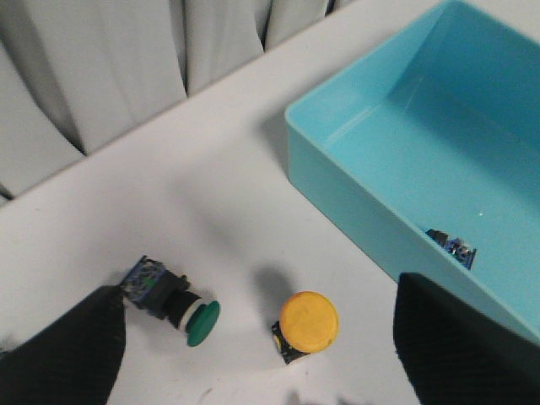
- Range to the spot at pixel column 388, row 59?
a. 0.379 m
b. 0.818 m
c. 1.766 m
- a
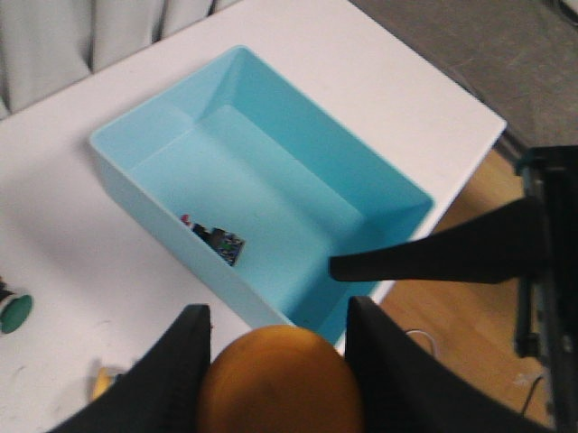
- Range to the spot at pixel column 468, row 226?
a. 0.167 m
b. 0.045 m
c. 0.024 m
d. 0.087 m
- a
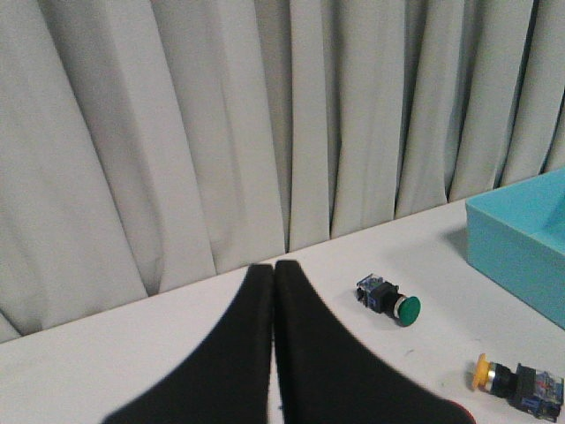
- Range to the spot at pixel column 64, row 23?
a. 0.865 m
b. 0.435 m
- b
